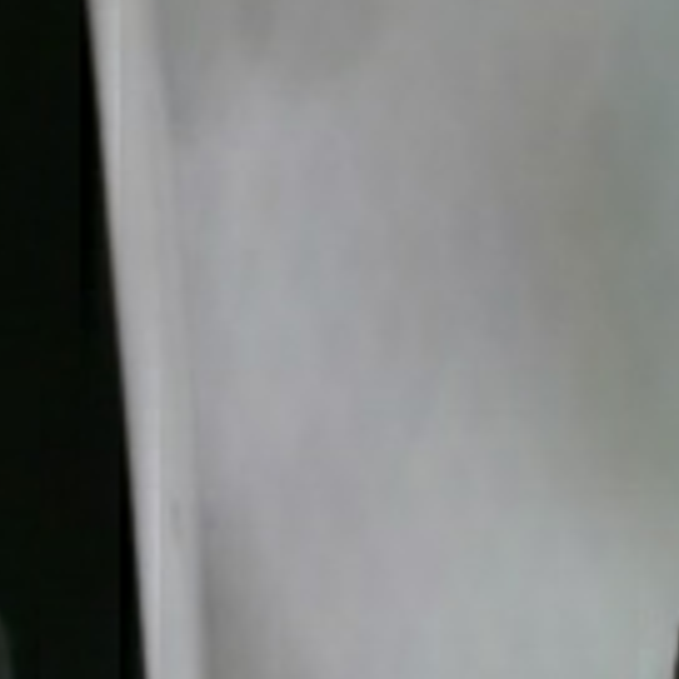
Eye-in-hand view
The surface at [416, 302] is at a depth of 0.151 m.
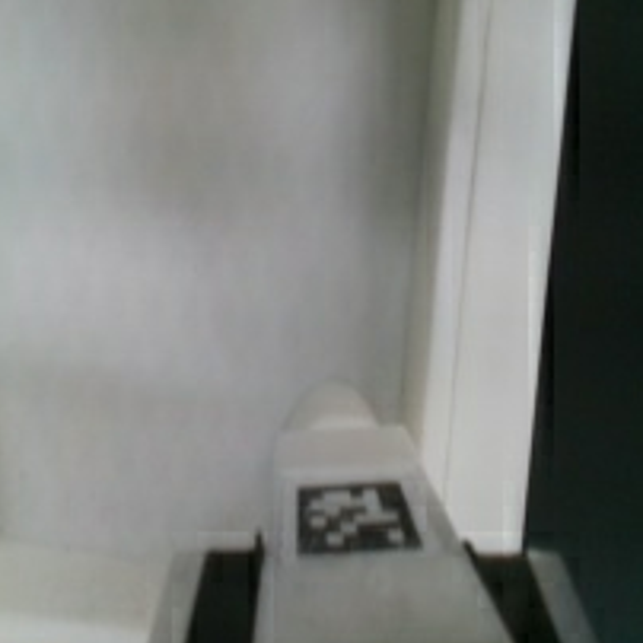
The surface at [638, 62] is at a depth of 0.150 m.
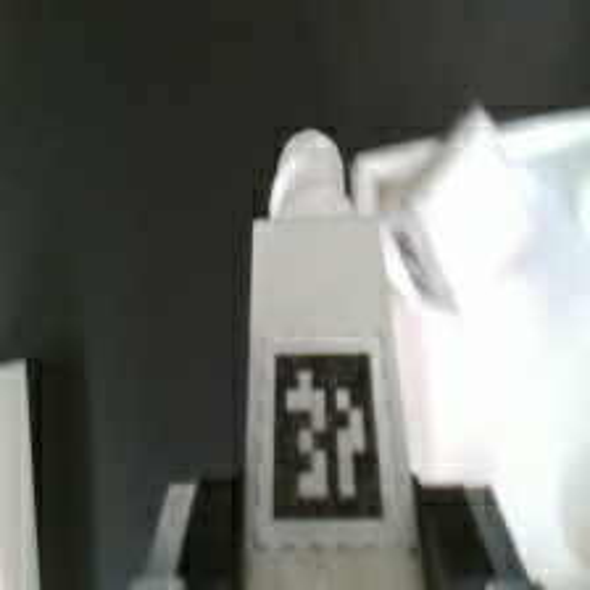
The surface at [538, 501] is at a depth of 0.233 m.
